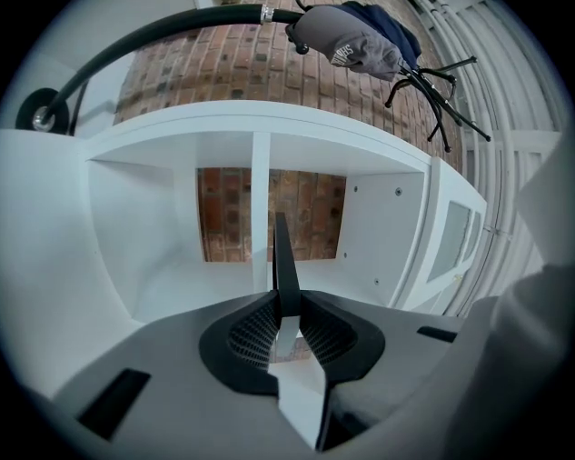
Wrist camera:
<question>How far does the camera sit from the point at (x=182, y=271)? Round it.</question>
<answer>31 centimeters</answer>
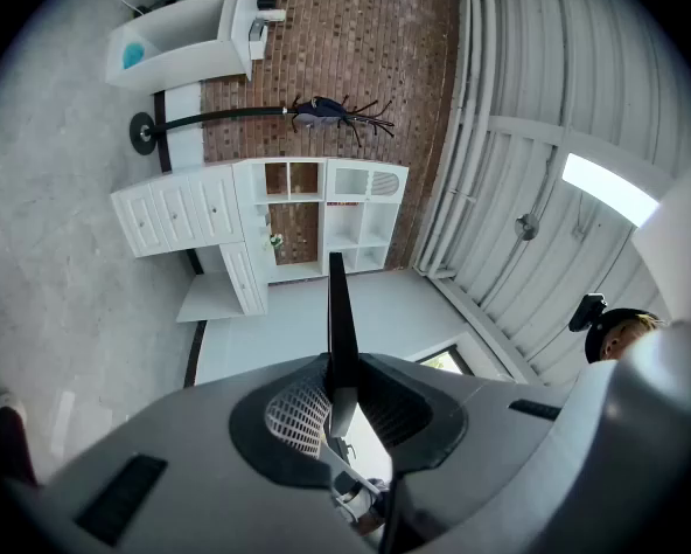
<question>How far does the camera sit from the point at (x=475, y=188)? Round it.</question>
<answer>161 centimeters</answer>
